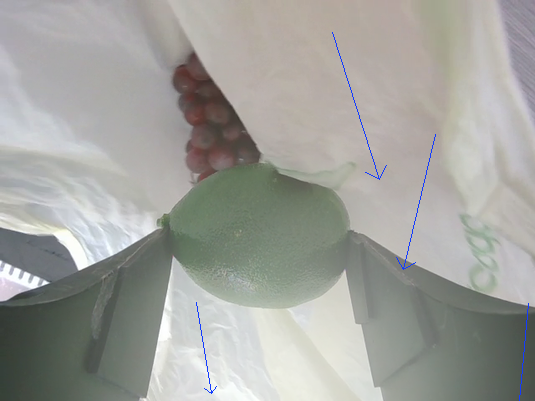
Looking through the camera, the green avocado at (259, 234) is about 123 mm away.
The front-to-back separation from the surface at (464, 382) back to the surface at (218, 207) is 65 mm.
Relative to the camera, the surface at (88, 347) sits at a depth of 72 mm.
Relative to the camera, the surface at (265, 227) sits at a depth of 123 mm.
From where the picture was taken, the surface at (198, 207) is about 132 mm away.
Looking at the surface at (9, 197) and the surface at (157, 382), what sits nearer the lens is the surface at (9, 197).
